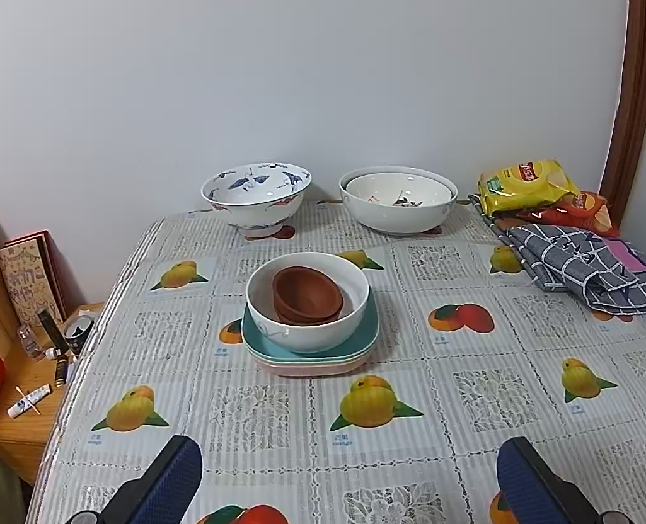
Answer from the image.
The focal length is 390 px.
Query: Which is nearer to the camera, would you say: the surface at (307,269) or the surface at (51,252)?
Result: the surface at (307,269)
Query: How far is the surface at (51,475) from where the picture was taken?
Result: 27.3 cm
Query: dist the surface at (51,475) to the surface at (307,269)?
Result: 35.0 cm
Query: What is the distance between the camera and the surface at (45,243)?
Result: 70.4 cm
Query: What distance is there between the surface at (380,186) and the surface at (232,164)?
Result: 27.5 cm
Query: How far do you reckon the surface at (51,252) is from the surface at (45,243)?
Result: 4.3 cm
